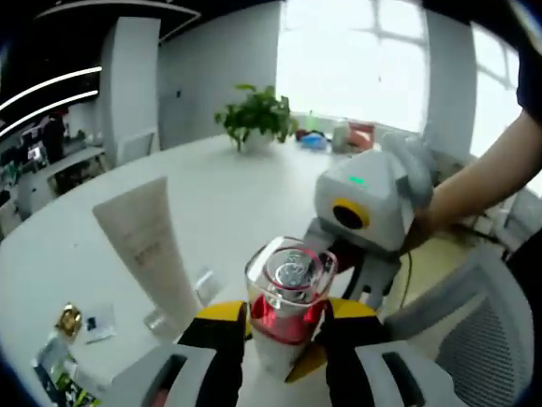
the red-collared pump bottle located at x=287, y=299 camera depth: 83 millimeters
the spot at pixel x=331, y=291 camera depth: 258 millimeters
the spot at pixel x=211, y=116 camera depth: 2691 millimeters
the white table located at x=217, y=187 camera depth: 577 millimeters
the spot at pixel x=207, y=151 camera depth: 991 millimeters
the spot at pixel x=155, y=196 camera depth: 126 millimeters
